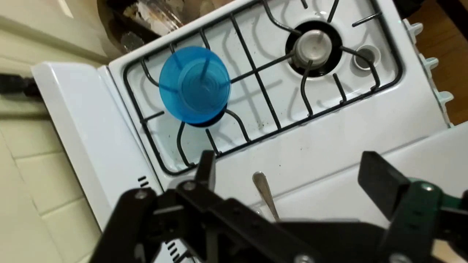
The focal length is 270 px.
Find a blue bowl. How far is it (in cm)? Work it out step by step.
Position in the image: (197, 86)
Endpoints: (172, 53), (216, 116)
Span in pixels = sqrt((216 - 172)^2 + (116 - 53)^2) = 77 px
True span ≈ 12.9 cm
Depth = focal length * true span / span in pixels = 270 * 12.9 / 77 = 45.2 cm
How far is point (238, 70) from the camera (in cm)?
49.4
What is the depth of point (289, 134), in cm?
48.1
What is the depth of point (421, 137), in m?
0.454
